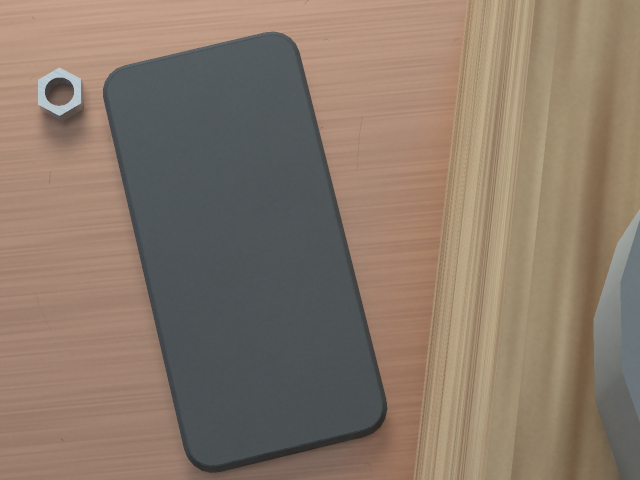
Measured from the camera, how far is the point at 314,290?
2.566ft

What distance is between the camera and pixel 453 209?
672mm

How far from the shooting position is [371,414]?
0.773 meters

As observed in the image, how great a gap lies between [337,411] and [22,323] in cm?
12.0

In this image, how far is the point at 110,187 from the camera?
2.620ft

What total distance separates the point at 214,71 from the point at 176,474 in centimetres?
14.9

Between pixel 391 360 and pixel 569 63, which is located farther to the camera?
pixel 391 360

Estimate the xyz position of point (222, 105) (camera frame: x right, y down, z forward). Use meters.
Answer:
(-0.036, -0.050, 0.796)

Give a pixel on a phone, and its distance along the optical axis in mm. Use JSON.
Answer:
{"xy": [243, 252], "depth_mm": 785}

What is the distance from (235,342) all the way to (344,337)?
39mm

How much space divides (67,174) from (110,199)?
0.019m

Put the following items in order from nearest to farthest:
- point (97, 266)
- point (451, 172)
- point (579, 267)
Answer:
point (579, 267)
point (451, 172)
point (97, 266)

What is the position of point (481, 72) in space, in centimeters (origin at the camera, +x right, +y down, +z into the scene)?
(4.2, -4.4, 56.6)

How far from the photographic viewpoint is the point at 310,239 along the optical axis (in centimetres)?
78.6

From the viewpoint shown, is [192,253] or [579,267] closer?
[579,267]

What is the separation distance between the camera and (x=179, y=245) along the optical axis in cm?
78.6

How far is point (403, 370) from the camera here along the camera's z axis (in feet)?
2.574

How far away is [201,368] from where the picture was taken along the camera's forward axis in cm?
77.7
